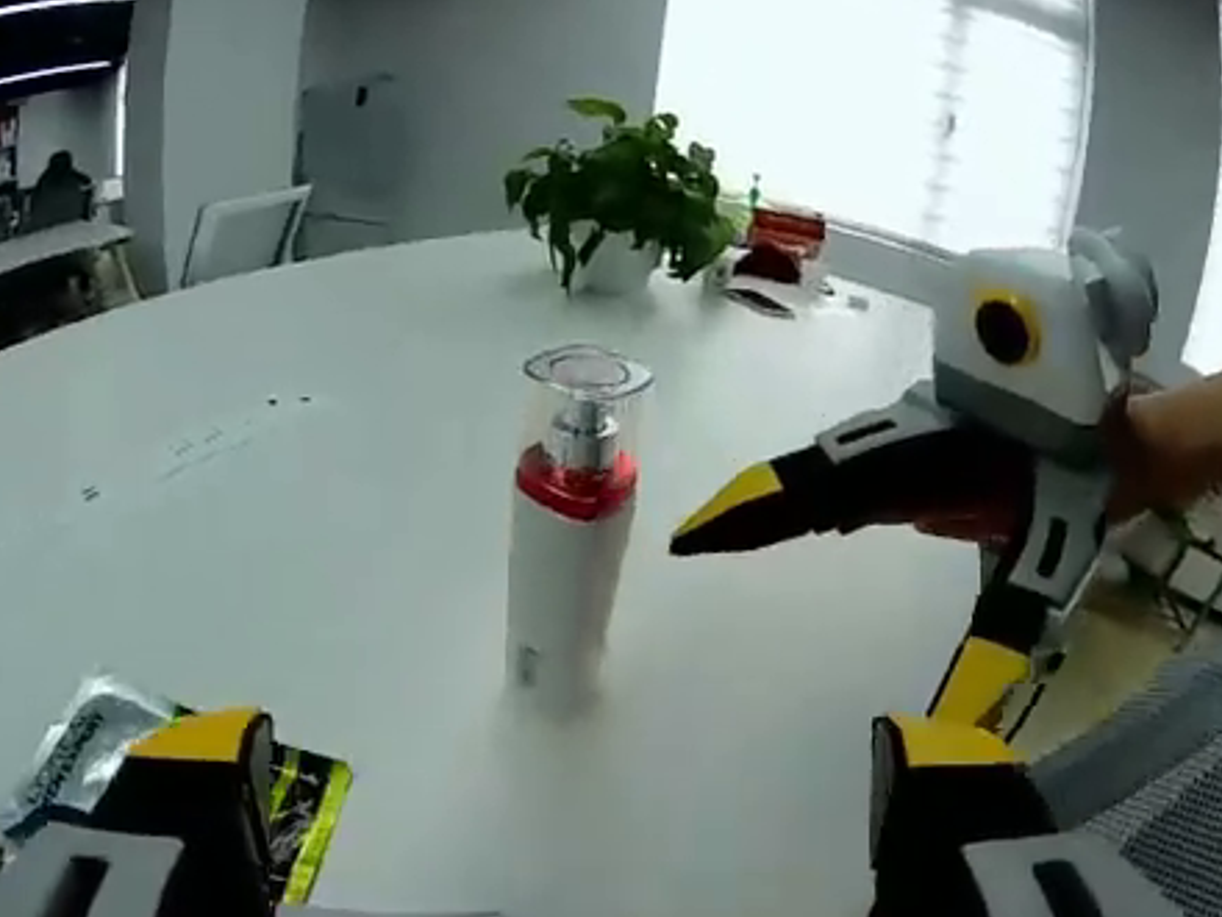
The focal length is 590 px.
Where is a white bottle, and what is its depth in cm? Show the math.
Position in the image: (579, 462)
Edge pixels: (512, 520), (625, 534)
Span in the image = √((625 - 512)² + (534 - 520)²) = 114 px
True span ≈ 4.2 cm
Distance from the camera = focal length · true span / span in the image = 590 · 4.2 / 114 = 21.7 cm
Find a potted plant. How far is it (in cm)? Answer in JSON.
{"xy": [617, 204], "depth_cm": 82.7}
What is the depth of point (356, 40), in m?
2.62
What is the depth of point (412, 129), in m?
2.70
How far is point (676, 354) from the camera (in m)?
0.75
